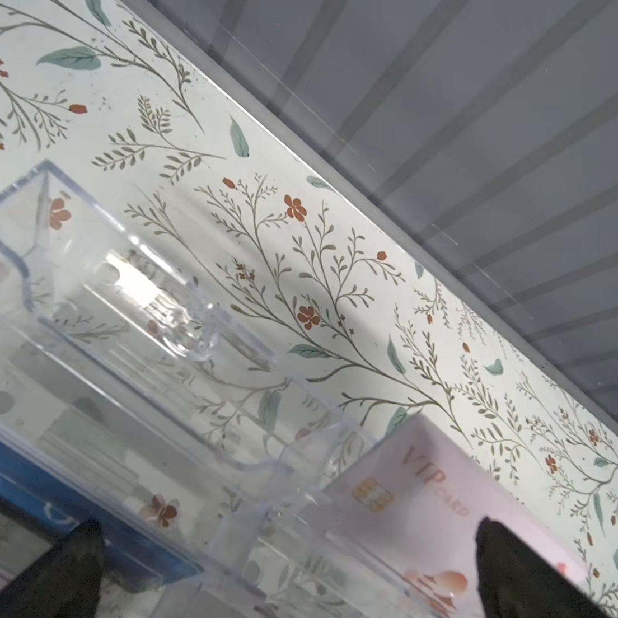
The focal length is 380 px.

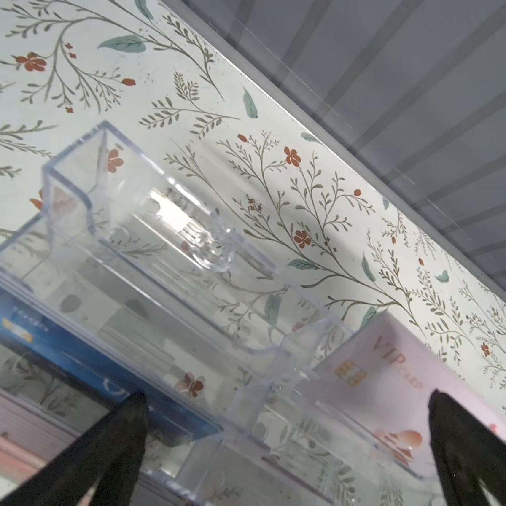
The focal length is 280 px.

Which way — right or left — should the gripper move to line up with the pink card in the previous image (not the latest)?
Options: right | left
right
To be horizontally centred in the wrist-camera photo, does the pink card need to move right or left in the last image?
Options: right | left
left
